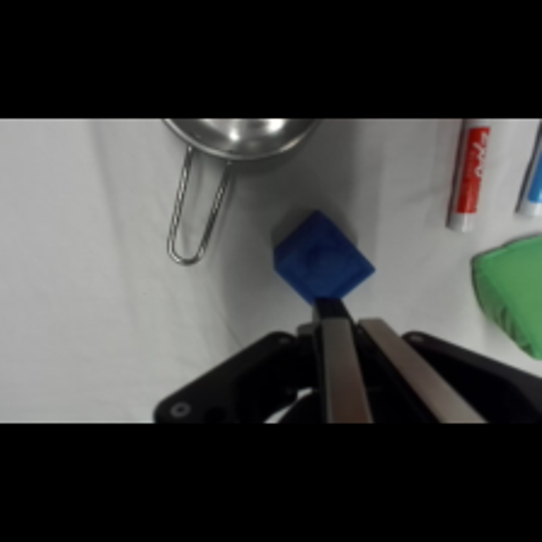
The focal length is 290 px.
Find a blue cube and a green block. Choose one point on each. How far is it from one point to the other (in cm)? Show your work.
Blue cube: pixel (318, 260), depth ~ 22.3 cm
Green block: pixel (509, 279), depth ~ 25.9 cm
Difference across the image ~ 17.6 cm
Depth difference = 25.9 - 22.3 = 3.6 cm
Total distance = sqrt(difference across the image**2 + depth difference**2) = sqrt(17.6**2 + 3.6**2) = 18.0 cm
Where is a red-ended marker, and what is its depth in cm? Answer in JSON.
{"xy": [477, 131], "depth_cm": 22.9}
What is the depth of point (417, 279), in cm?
28.2
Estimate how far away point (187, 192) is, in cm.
25.2
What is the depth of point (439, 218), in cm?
26.4
